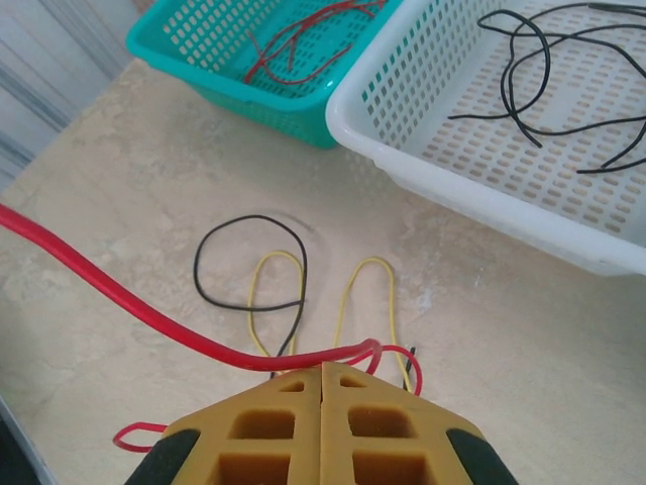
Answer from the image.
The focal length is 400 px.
Kindly provide the distance between the surface at (317, 197) and the surface at (483, 332).
[A] 174.2 centimetres
[B] 40.1 centimetres
[C] 19.2 centimetres
[D] 83.6 centimetres
[C]
From the camera's point of view, how much farther is the surface at (483, 332) than the surface at (163, 441)?
[A] 14.5 centimetres
[B] 39.2 centimetres
[C] 23.8 centimetres
[D] 64.6 centimetres
[C]
Does the surface at (422, 99) appear deeper in the image than the surface at (330, 106)?
[A] No
[B] Yes
[B]
So how far away from us is the surface at (317, 197) in this picture?
[A] 18.9 centimetres
[B] 39.1 centimetres
[B]
Which is the far one, the surface at (25, 209) or the surface at (110, 327)?
[A] the surface at (25, 209)
[B] the surface at (110, 327)
[A]
How far are the surface at (110, 327) and the surface at (25, 209) from each other?
[A] 90.5 centimetres
[B] 46.3 centimetres
[C] 23.6 centimetres
[C]
